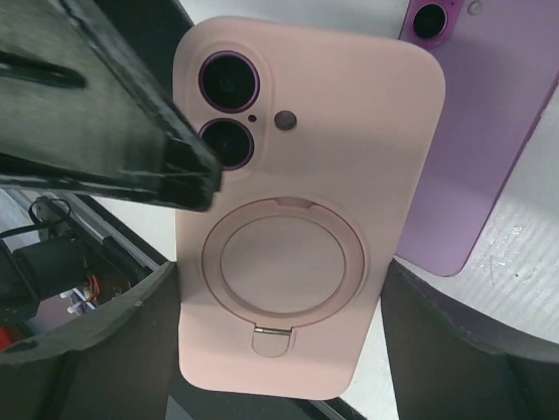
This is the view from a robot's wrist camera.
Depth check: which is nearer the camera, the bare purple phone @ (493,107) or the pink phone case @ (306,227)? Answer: the pink phone case
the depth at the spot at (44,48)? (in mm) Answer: 77 millimeters
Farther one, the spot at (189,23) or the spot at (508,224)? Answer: the spot at (508,224)
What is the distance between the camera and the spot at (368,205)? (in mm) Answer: 121 millimeters
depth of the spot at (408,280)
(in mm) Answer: 117 millimeters
